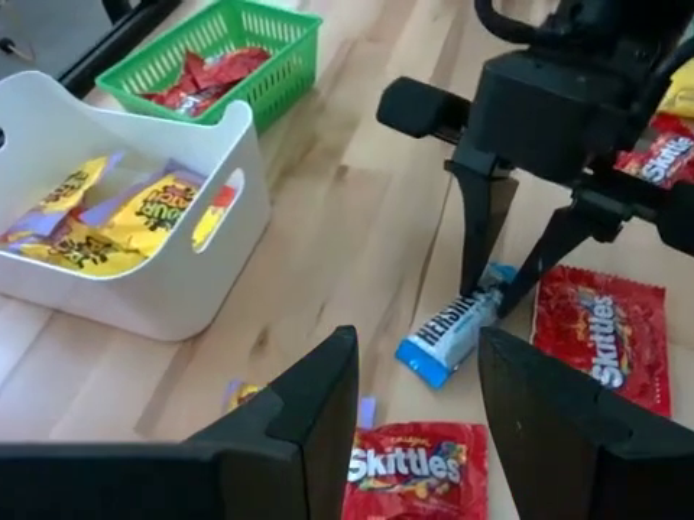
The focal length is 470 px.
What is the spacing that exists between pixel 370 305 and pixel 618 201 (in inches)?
5.76

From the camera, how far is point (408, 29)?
47.2cm

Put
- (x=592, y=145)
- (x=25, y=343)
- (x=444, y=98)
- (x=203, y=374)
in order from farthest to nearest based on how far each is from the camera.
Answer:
(x=25, y=343)
(x=203, y=374)
(x=444, y=98)
(x=592, y=145)

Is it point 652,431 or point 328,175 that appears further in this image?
point 328,175

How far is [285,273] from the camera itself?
1.014 ft

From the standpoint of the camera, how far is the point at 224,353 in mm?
280

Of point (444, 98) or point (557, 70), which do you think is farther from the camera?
point (444, 98)

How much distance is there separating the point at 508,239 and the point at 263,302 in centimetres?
16.4

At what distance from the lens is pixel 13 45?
8.040ft

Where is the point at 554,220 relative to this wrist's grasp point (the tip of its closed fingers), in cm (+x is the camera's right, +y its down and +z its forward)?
(8.4, -3.9, 11.3)

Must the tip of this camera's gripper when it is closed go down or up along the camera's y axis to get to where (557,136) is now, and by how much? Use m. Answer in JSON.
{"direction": "up", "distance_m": 0.073}

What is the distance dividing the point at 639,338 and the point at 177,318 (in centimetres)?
25.6

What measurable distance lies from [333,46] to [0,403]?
1.299 feet

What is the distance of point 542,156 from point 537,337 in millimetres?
105

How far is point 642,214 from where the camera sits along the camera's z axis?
8.06 inches

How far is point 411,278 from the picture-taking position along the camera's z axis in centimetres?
29.5

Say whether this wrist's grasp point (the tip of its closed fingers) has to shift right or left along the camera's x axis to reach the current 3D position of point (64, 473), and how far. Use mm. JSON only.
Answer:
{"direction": "left", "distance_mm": 39}

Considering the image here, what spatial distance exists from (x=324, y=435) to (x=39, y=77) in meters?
0.37

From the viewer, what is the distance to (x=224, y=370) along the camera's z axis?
27.3 cm

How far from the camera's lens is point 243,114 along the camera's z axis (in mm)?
290

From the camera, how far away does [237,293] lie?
304mm

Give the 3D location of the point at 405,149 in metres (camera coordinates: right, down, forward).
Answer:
(0.046, -0.087, 0.366)

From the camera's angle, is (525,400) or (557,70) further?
(557,70)

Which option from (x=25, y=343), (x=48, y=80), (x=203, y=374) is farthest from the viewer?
(x=48, y=80)

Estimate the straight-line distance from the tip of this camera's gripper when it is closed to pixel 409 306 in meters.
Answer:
0.17

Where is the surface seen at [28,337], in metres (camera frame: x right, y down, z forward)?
(-0.200, 0.049, 0.305)

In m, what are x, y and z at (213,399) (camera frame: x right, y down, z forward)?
(-0.074, 0.078, 0.264)
